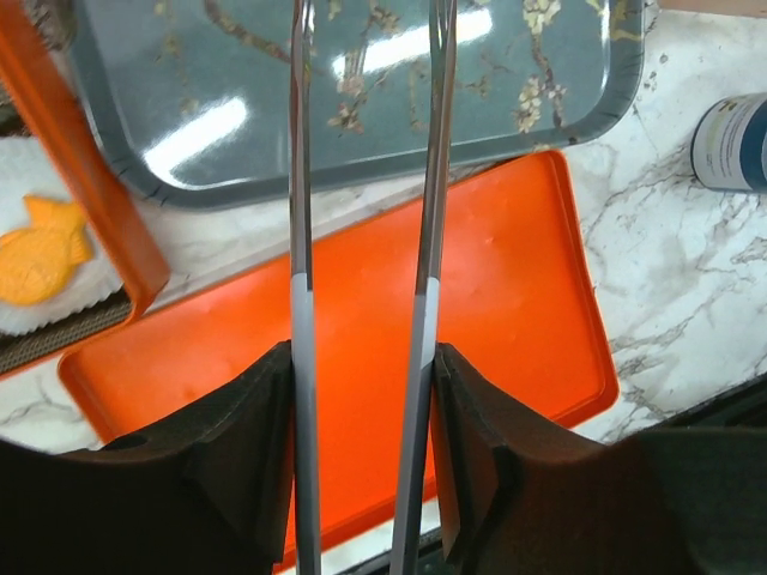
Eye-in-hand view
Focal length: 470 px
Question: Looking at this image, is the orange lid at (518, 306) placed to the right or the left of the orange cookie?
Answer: Right.

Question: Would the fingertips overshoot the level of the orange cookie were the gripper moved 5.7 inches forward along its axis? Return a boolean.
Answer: True

